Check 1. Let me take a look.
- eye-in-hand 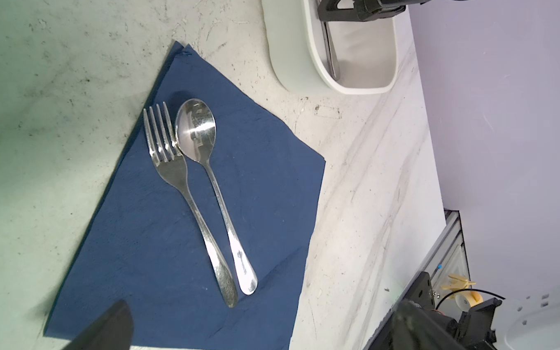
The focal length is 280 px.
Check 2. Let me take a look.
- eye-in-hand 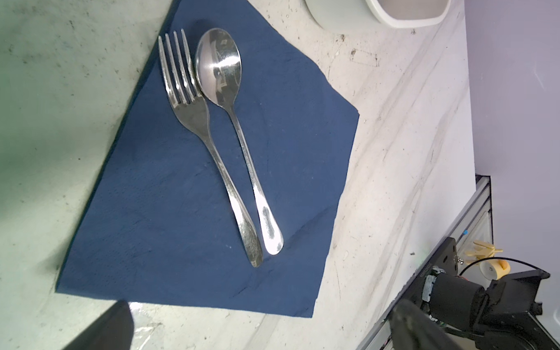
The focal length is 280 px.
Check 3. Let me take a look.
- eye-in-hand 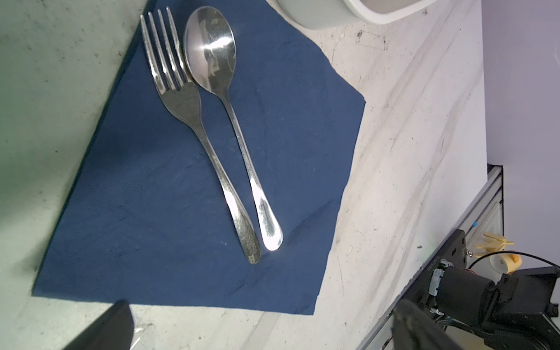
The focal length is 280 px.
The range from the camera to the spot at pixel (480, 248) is 521 millimeters.
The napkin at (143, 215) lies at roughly 158 millimeters from the camera.
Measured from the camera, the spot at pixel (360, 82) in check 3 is 275 millimeters away.
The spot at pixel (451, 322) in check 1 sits 407 millimeters from the camera.
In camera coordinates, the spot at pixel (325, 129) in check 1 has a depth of 340 millimeters.
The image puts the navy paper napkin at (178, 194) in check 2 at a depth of 177 millimeters.
